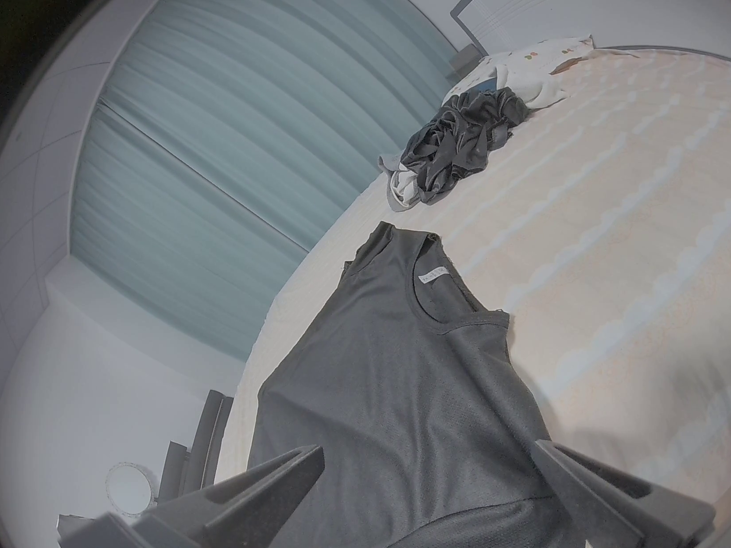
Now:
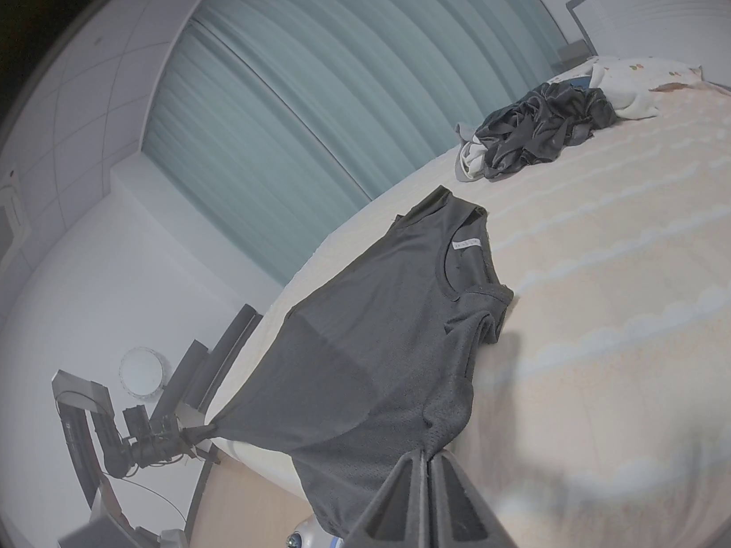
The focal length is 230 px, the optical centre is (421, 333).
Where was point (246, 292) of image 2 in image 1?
[207, 377]
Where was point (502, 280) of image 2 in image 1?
[486, 304]
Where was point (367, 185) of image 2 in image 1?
[300, 238]
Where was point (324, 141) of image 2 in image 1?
[246, 204]
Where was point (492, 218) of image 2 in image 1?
[446, 241]
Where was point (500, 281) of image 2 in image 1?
[486, 306]
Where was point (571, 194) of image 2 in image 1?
[518, 198]
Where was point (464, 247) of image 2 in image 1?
[433, 279]
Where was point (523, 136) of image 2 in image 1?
[448, 152]
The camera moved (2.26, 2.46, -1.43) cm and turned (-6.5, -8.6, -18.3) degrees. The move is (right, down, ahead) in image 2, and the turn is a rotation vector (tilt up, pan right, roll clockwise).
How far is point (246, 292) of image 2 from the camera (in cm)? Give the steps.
Same point in image 1: (207, 377)
Lens distortion: too large to triangulate
Estimated depth ≈ 212.4 cm
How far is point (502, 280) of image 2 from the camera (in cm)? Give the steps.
Same point in image 1: (486, 304)
Lens distortion: small
With the camera's turn undone = (486, 304) rotated by (6.5, 8.6, 18.3) degrees = (537, 304)
Disparity in x = 537 - 502 = 35 px
Pixels from centre = 537 - 421 = 116 px
Depth = (focal length · move right - pixels from centre · move ahead) / disparity = (230 · 2.26 - 116 · (-1.43)) / 35 = (519.8 - (-165.88)) / 35 = 685.68 / 35 = 19.6 cm
